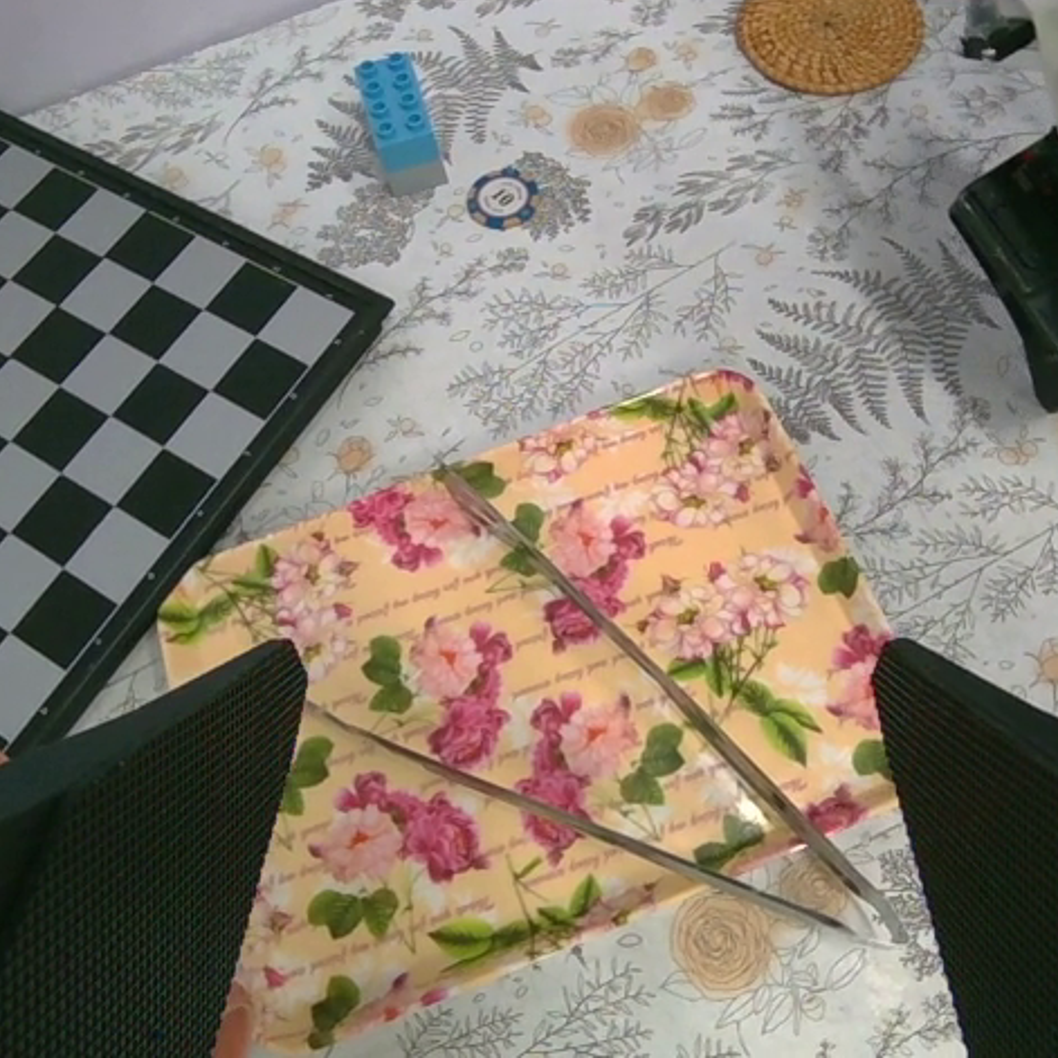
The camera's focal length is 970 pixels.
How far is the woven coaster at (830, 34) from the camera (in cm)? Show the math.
Real span ≈ 10.6 cm
Edges: (737, 37), (922, 37)
Apparent span = 922 - 737 = 185 px
Distance from the camera = focal length × real span / apparent span = 970 × 10.6 / 185 = 55.6 cm
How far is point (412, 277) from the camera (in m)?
0.516
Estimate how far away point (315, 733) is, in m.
0.416
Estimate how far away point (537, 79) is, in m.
0.566
